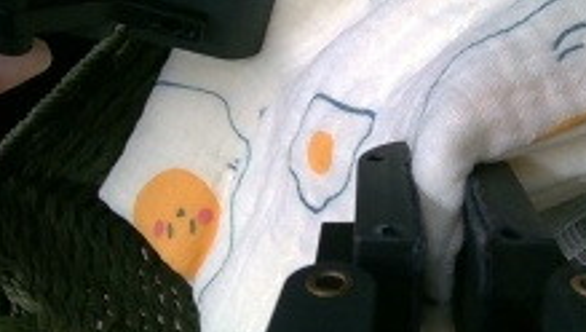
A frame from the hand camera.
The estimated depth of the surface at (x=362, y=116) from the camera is 5.5 inches.
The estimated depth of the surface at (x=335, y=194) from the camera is 5.5 inches.
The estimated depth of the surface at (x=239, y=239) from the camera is 6.9 inches.
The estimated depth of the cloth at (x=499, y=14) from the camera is 4.3 inches.
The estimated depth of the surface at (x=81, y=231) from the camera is 11.7 inches.
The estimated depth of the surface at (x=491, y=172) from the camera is 3.6 inches.
